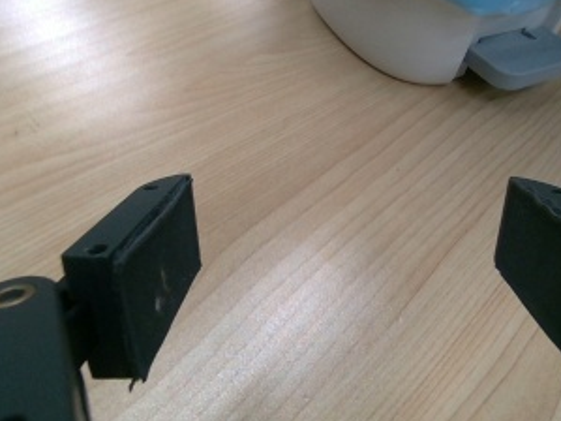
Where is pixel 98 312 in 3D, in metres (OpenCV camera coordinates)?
(-0.030, 0.017, 0.072)

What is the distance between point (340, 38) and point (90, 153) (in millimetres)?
179

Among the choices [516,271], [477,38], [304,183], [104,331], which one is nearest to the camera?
[104,331]

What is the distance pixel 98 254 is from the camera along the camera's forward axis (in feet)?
0.229

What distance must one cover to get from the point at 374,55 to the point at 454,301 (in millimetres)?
168

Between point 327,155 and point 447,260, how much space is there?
8.5cm

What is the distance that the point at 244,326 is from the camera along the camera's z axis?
168 millimetres

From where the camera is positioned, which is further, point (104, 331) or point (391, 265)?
point (391, 265)

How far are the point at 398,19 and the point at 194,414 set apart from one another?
227mm

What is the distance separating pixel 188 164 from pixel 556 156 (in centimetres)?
21.0

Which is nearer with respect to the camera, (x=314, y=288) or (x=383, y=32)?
(x=314, y=288)

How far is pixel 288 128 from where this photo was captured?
0.236 metres

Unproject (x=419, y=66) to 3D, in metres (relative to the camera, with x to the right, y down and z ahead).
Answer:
(0.088, -0.090, 0.247)

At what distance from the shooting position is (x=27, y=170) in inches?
8.60

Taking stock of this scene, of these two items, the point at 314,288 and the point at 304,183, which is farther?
the point at 304,183

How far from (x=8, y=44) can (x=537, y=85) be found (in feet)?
1.163

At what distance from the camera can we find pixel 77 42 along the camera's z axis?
284 millimetres

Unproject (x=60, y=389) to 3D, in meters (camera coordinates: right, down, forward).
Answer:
(-0.026, 0.021, 0.051)

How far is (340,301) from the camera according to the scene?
0.568ft

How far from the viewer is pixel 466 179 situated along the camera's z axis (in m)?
0.213

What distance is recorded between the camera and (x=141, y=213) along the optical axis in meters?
0.084

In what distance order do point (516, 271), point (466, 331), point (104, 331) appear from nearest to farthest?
1. point (104, 331)
2. point (516, 271)
3. point (466, 331)

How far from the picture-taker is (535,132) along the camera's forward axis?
0.235 m
